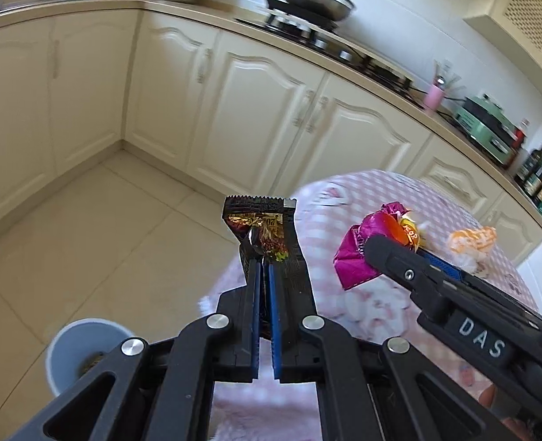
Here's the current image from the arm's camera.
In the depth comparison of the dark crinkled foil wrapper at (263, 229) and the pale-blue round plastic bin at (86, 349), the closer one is the dark crinkled foil wrapper.
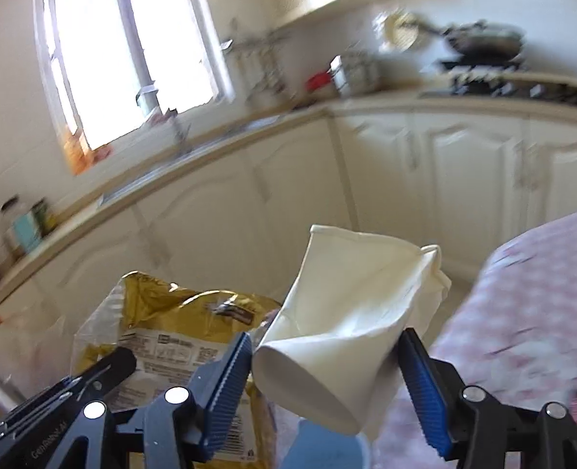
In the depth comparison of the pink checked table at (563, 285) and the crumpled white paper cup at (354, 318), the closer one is the crumpled white paper cup.
